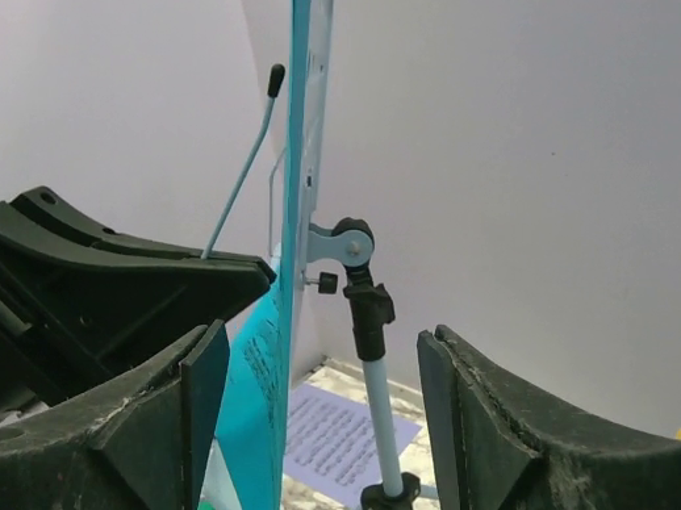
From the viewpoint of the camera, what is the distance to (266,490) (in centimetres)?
20.6

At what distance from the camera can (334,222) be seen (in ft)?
3.232

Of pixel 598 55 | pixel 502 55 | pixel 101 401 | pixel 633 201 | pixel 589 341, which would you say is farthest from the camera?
pixel 589 341

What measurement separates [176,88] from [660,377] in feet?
2.763

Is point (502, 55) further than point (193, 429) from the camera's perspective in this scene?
Yes

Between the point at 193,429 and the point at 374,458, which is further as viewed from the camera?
the point at 374,458

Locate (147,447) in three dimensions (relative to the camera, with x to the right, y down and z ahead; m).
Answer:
(-0.034, 0.034, 0.091)

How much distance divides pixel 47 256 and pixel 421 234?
0.689m

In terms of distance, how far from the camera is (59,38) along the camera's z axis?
2.382 ft

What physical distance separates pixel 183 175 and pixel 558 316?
2.116ft

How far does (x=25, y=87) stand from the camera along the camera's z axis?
0.703 metres

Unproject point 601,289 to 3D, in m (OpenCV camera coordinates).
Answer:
(0.340, 0.045, 0.663)

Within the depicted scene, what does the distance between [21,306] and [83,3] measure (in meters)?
0.697

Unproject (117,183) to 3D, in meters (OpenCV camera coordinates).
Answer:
(-0.350, -0.112, 0.814)

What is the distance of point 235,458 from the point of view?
21.7 cm

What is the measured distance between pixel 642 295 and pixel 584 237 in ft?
0.323

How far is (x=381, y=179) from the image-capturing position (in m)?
0.854

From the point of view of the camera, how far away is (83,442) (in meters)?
0.071

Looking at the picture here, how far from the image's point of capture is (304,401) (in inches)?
40.91

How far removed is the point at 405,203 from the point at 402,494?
47.7 cm

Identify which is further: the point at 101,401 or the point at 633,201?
the point at 633,201

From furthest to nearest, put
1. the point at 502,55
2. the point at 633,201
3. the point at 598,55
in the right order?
the point at 502,55
the point at 633,201
the point at 598,55

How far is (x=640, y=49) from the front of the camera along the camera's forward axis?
20.64 inches
